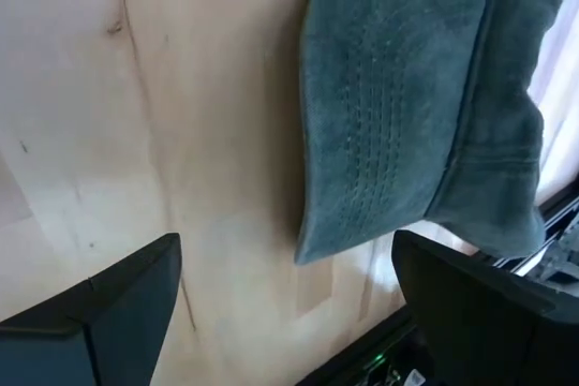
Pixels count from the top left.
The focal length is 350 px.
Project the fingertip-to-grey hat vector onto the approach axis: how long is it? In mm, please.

approximately 44 millimetres

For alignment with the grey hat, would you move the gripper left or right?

right

